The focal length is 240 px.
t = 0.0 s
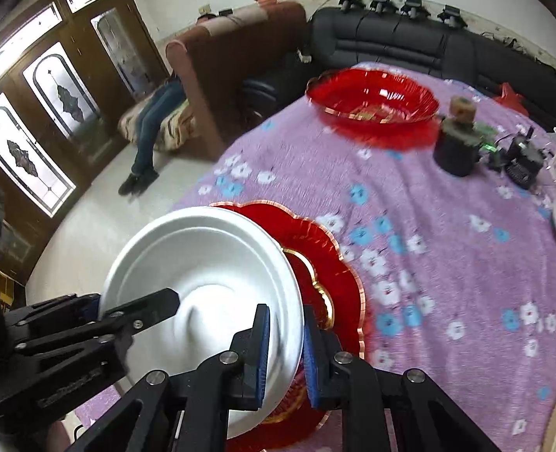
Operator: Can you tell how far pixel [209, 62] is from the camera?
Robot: 948 mm
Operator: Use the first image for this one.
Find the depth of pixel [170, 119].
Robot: 1426 mm
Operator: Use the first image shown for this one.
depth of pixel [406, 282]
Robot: 181 mm
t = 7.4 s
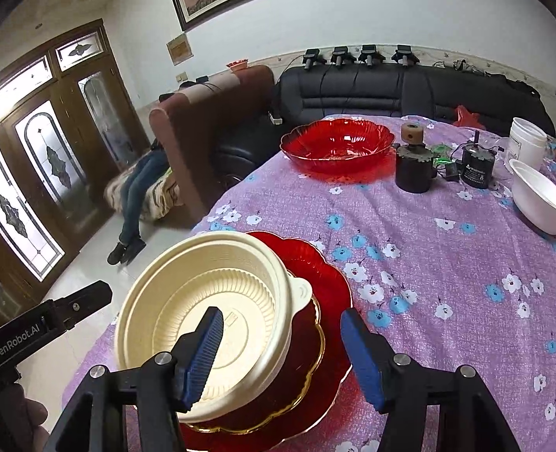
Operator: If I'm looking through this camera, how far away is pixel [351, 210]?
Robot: 297 mm
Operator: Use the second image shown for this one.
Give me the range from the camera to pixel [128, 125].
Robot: 2511 mm
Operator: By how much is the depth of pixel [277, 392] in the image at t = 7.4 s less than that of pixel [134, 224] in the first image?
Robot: 1371 mm
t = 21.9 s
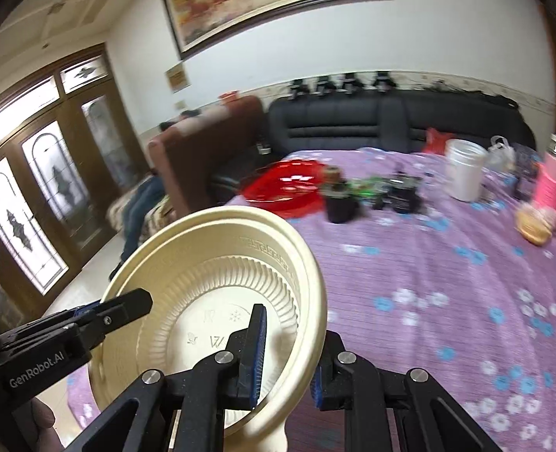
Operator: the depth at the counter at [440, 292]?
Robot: 248 mm
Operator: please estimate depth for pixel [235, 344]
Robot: 85 mm
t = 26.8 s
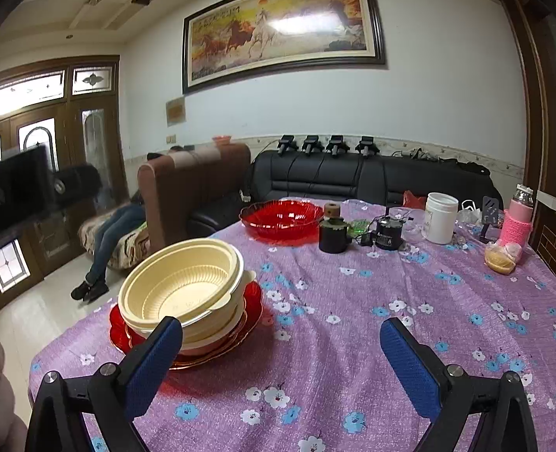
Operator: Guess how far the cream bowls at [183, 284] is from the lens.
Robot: 292 mm
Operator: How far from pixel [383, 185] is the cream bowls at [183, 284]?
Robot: 1417 mm
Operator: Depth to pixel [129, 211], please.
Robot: 1729 mm
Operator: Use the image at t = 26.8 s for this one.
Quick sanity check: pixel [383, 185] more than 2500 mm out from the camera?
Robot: no
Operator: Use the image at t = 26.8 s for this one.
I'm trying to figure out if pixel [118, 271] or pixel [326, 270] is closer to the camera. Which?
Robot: pixel [326, 270]
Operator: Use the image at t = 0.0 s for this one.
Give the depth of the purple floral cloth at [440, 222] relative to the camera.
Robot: 205 mm
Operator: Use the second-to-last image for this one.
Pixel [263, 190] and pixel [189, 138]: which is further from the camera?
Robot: pixel [189, 138]
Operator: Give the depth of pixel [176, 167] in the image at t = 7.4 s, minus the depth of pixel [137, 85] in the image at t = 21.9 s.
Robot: -1055 mm
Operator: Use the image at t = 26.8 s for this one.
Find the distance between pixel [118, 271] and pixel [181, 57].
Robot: 2294 mm
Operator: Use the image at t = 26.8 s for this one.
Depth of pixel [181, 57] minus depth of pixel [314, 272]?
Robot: 1564 mm
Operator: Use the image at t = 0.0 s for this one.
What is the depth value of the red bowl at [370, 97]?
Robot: 356 mm
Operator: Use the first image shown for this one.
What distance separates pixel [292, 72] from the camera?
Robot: 1116 mm
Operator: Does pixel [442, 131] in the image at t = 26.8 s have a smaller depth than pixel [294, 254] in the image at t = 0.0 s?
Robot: no
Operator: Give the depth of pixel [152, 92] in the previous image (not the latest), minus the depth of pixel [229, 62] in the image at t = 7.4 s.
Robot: 599 mm
